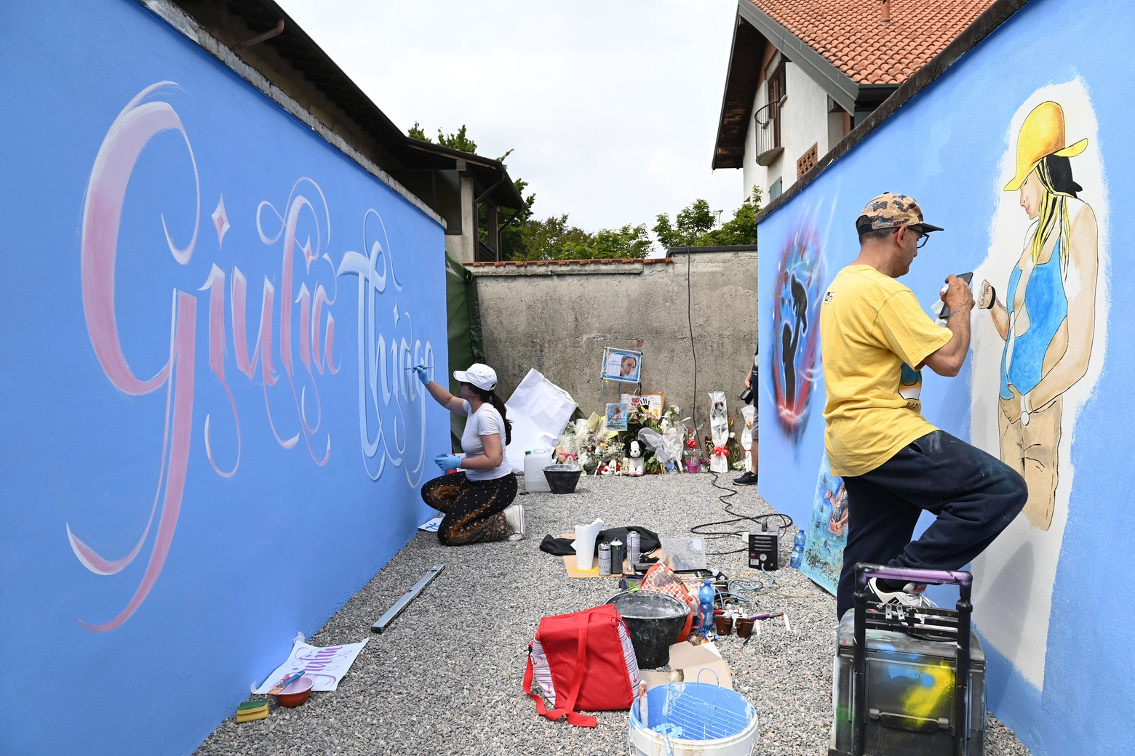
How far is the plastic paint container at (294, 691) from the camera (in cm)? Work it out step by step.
Edge pixels: (279, 704), (312, 680)
Actual span ≈ 17.1 cm
Apparent span = √((312 - 279)² + (704 - 680)²) = 41 px
Focal length ≈ 730 px
Distance from the camera = focal length · actual span / apparent span = 730 · 17.1 / 41 = 304.5 cm
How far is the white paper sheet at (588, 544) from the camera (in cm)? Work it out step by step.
Edge pixels: (596, 518), (583, 570)
Actual span ≈ 36.3 cm
Apparent span = √((596 - 583)² + (570 - 518)²) = 54 px
Distance from the camera = focal length · actual span / apparent span = 730 · 36.3 / 54 = 490.7 cm
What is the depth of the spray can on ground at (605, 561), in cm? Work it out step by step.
Edge pixels: (604, 541), (604, 576)
Actual span ≈ 23.4 cm
Apparent span = 576 - 541 = 35 px
Distance from the camera = focal length · actual span / apparent span = 730 · 23.4 / 35 = 488.1 cm
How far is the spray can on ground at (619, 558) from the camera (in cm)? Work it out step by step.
Edge pixels: (618, 538), (618, 574)
Actual span ≈ 23.5 cm
Apparent span = 574 - 538 = 36 px
Distance from the camera = focal length · actual span / apparent span = 730 · 23.5 / 36 = 476.5 cm
